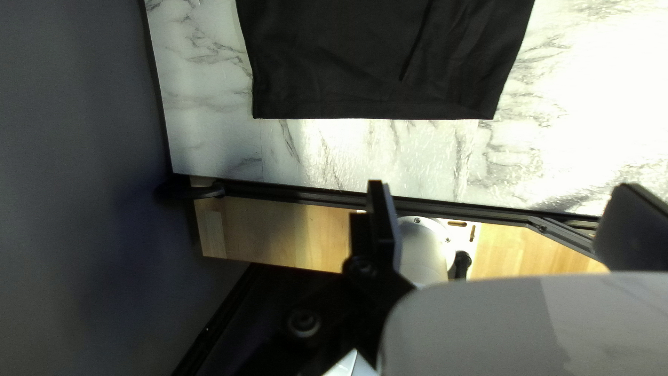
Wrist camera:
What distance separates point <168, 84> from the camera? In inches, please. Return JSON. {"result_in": 22.2}
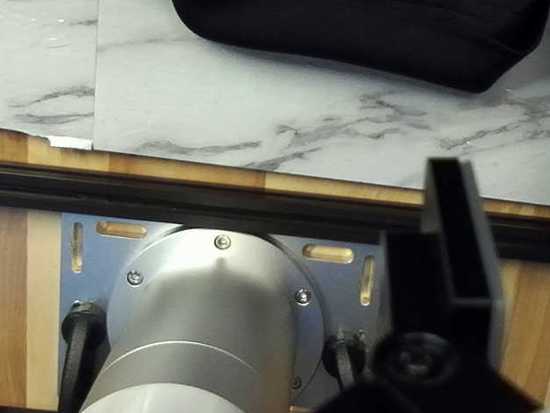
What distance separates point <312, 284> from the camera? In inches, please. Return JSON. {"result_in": 20.7}
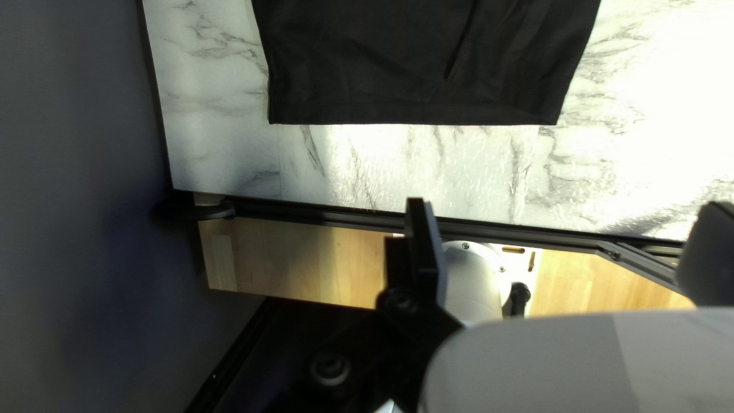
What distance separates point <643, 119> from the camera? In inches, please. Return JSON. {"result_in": 18.7}
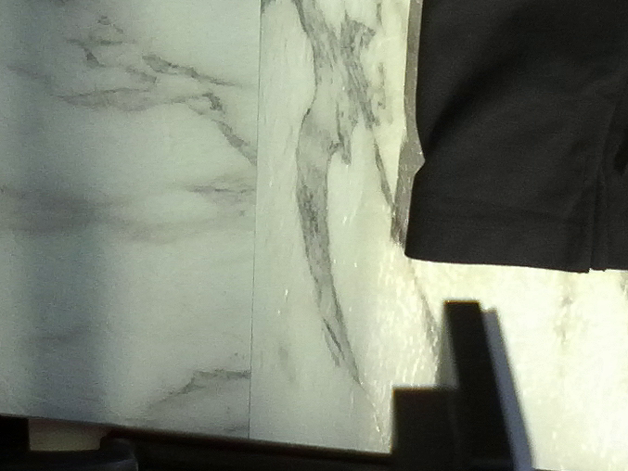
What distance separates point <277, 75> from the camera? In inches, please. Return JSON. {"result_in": 20.7}
